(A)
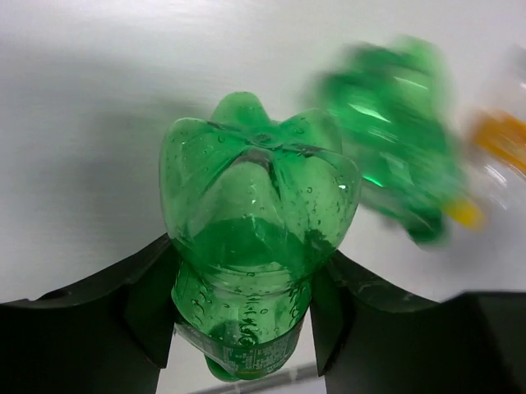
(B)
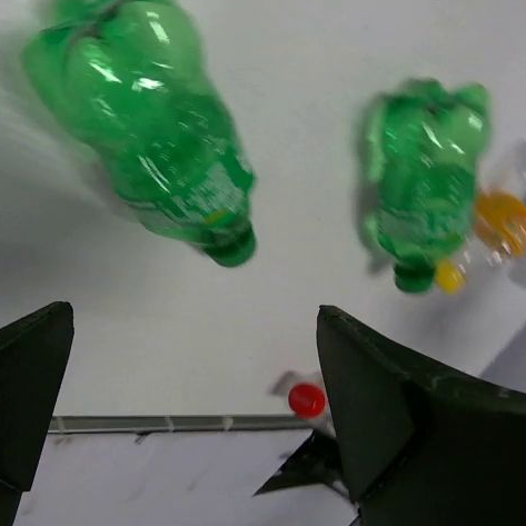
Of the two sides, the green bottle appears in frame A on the right.
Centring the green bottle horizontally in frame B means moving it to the right.
